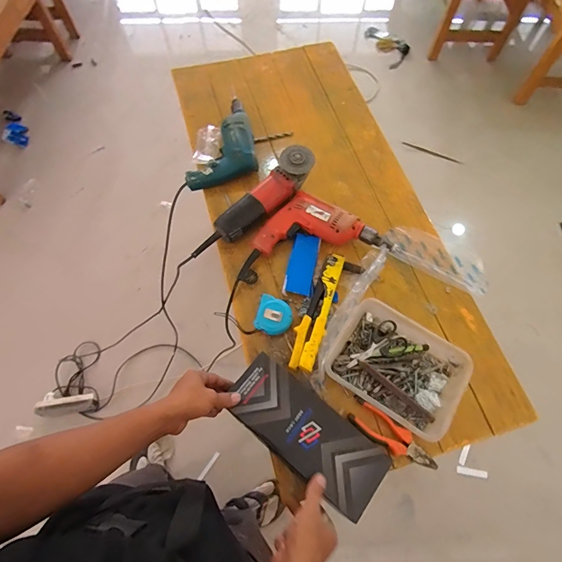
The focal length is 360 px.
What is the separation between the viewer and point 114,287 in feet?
5.173

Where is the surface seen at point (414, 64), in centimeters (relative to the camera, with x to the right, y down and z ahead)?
(78.2, -127.2, 212.4)

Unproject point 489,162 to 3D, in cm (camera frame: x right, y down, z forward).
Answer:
(113.6, -64.6, 196.4)

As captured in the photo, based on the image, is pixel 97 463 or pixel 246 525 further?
pixel 246 525

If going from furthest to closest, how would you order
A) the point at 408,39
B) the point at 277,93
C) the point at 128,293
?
the point at 408,39
the point at 128,293
the point at 277,93

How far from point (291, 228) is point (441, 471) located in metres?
1.041

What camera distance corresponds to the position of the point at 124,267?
5.191 feet

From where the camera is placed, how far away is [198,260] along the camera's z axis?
4.434ft

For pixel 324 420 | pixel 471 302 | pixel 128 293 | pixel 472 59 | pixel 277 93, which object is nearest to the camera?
pixel 324 420

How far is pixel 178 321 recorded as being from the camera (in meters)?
1.369

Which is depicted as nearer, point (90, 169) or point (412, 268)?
point (412, 268)

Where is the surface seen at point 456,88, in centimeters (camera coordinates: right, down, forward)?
(100.7, -110.4, 206.9)

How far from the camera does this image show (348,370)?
25.88 inches

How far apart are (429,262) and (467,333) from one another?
15.7cm

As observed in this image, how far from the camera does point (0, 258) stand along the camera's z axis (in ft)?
5.423

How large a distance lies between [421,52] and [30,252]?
237.8 centimetres

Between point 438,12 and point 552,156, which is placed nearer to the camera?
point 552,156

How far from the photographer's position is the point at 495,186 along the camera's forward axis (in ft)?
6.340

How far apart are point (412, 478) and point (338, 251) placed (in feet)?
2.957

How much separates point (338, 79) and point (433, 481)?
4.260 feet

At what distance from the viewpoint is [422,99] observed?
2.126 meters

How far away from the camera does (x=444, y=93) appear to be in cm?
209.2

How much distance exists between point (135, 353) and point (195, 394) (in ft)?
3.033
